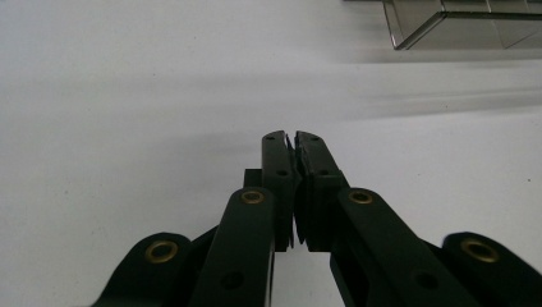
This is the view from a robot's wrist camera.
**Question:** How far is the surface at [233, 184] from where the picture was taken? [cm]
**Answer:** 15.0 cm

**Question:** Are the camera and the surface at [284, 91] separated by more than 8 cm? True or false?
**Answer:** True

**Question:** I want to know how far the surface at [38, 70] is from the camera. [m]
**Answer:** 0.146 m

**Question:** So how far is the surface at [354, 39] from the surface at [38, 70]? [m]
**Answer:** 0.191 m

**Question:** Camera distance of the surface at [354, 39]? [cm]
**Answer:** 19.4 cm

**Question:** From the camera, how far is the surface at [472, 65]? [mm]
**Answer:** 210 mm

